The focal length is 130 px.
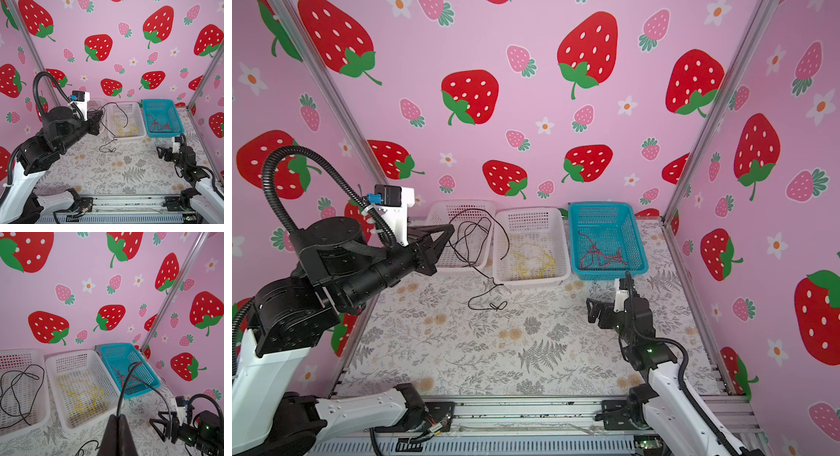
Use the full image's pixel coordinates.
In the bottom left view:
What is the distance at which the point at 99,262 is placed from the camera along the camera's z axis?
0.553 m

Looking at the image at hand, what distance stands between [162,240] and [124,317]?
40.1 centimetres

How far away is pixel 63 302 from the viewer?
593 millimetres

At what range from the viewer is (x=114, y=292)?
668mm

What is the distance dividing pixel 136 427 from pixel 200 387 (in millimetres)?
442

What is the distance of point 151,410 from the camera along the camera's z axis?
0.668m

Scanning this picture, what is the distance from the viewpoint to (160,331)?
3.055 feet

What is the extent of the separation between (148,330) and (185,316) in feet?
0.942

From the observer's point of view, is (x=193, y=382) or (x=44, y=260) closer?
(x=44, y=260)

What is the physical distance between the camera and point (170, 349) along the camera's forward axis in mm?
866

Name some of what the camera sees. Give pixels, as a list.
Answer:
- black cable (124, 385)

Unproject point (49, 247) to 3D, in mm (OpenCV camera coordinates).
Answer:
(-214, -314, 463)

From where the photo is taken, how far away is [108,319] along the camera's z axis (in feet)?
2.487

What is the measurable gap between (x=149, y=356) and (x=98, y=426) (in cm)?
67.6

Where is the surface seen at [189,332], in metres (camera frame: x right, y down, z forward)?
(0.474, -0.061, 0.740)

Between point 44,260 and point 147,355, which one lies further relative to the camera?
point 147,355

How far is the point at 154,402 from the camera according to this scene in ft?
2.318

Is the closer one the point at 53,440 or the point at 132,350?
the point at 53,440
